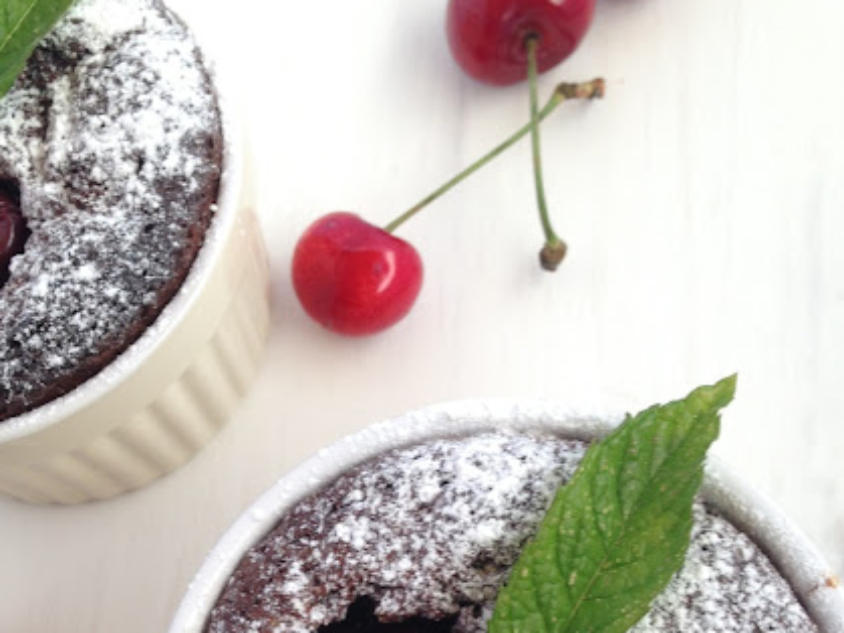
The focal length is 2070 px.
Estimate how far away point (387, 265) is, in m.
0.329
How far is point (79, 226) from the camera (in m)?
0.298
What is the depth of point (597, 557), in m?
0.265
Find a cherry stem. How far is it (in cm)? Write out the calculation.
Position in the image: (550, 236)
Edges: (528, 37), (552, 271)
Span in pixels = sqrt((552 - 528)^2 + (271 - 37)^2) = 235 px
True span: about 3.8 cm
Distance = focal length * true span / span in pixels = 2070 * 3.8 / 235 = 33.5 cm
